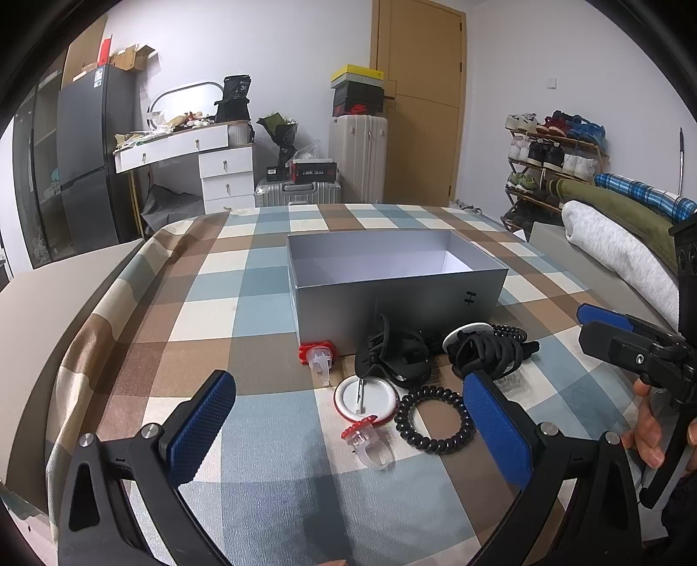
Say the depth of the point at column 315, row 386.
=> about 6.9 inches
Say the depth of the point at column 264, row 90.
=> about 56.1 inches
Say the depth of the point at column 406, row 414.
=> about 6.1 inches
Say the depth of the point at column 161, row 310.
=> about 9.2 inches
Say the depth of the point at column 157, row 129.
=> about 42.9 inches
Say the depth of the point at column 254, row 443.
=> about 5.3 inches
